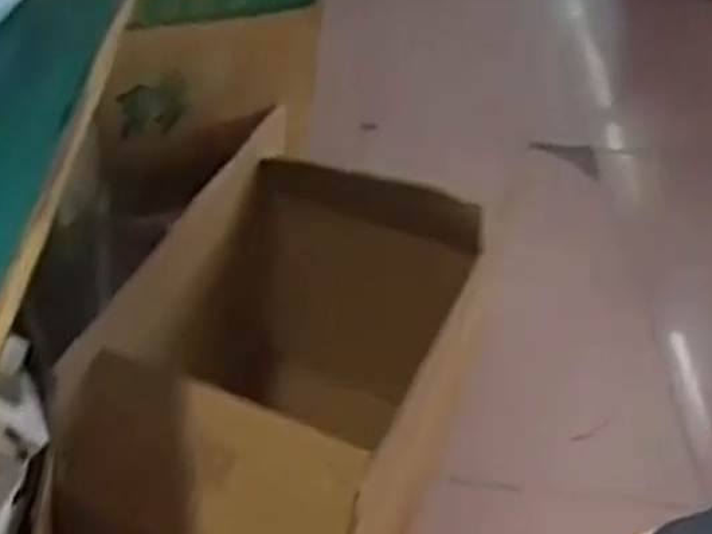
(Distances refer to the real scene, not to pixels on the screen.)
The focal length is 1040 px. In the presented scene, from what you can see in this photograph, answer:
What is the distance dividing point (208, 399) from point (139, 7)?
0.440 m

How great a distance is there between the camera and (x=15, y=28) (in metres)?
0.790

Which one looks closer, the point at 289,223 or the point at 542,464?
the point at 289,223

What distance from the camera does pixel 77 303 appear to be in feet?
3.679

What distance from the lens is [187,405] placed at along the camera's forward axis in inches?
37.94

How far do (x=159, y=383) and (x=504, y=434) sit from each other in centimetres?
72.6

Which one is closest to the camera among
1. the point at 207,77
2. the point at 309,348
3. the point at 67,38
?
the point at 67,38

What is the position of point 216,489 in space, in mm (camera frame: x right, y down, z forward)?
(-131, 210, 973)

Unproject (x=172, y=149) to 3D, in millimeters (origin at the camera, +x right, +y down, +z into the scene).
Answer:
(-253, -163, 1423)

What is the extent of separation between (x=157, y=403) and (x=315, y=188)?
1.381 feet

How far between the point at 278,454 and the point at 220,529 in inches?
3.76

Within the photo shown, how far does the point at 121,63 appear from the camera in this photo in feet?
3.941

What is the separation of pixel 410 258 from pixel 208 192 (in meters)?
0.291

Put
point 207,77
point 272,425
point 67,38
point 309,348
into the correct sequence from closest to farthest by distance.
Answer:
point 67,38, point 272,425, point 207,77, point 309,348

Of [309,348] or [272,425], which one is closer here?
[272,425]

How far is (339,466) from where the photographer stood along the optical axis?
94.9 centimetres

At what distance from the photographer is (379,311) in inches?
56.90

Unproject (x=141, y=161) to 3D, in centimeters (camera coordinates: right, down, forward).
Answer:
(-28.6, -14.1, 137.3)

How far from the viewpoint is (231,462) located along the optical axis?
3.151 ft

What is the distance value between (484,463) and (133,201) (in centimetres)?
63.4

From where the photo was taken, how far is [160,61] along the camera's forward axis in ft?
4.000

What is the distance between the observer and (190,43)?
1221 millimetres

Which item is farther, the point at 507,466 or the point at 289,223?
the point at 507,466
